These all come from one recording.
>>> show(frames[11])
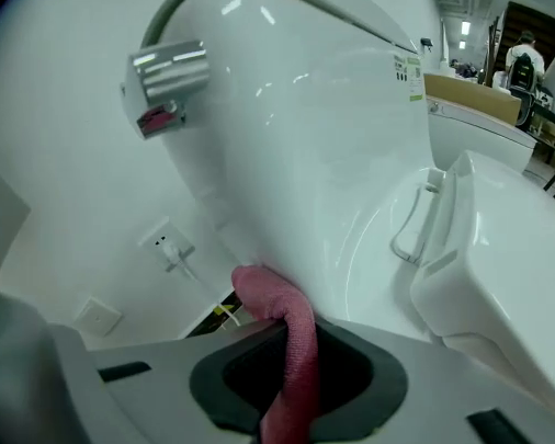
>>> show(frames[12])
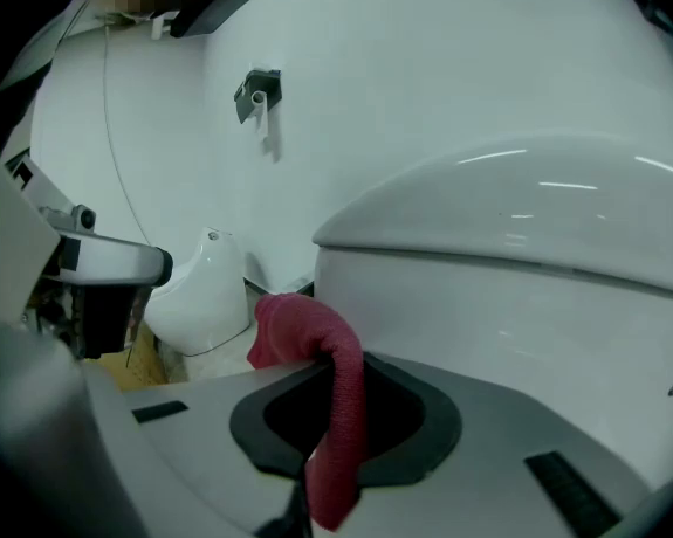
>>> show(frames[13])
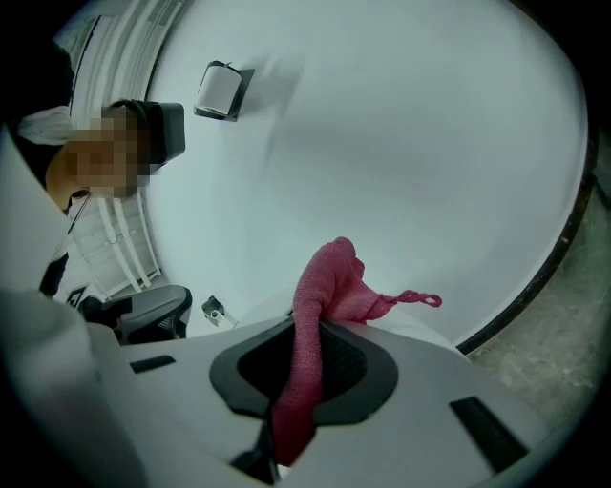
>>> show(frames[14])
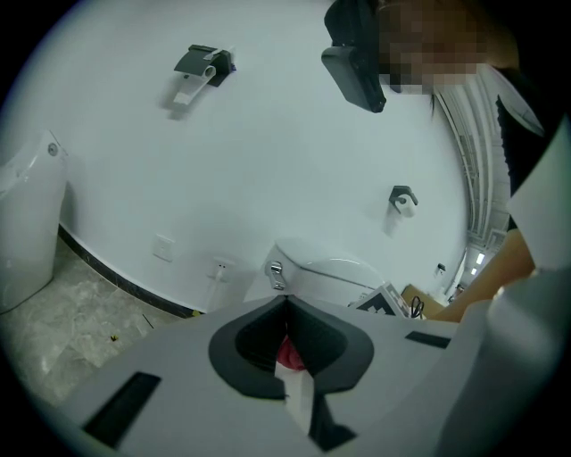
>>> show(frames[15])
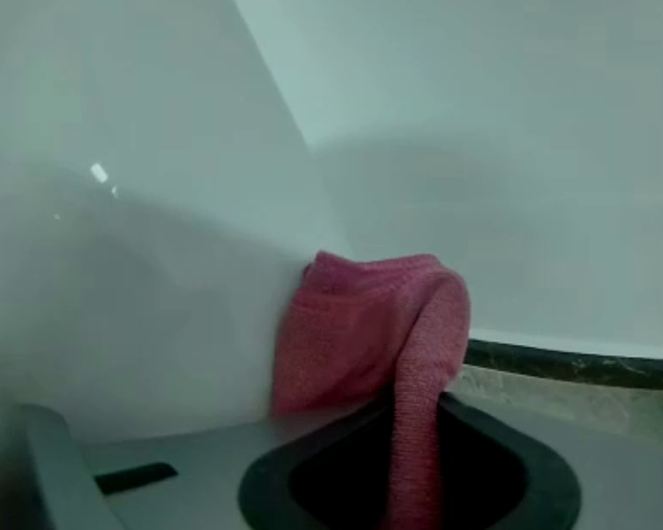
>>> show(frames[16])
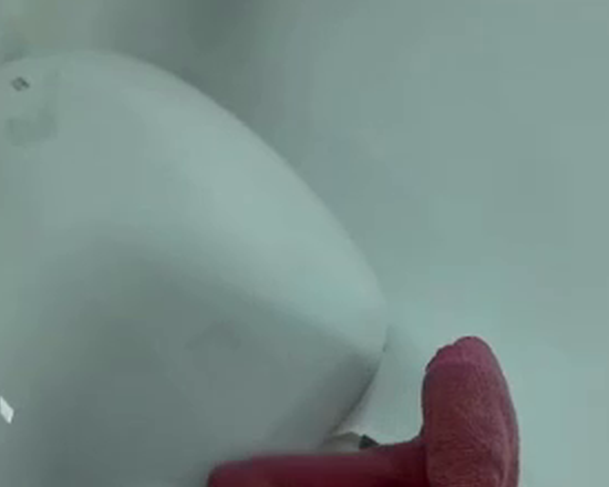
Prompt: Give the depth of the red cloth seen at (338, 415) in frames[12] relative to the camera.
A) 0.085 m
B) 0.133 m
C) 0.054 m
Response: A

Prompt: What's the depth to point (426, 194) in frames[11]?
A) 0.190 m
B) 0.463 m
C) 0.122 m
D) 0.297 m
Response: A

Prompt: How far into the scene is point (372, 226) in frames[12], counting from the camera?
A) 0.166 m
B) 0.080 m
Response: B

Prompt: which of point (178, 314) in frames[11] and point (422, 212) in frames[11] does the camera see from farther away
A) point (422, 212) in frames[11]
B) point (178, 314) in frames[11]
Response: B

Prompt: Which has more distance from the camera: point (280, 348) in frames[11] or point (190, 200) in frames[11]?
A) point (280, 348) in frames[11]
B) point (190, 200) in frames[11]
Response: B

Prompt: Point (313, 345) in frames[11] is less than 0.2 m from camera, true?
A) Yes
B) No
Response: A

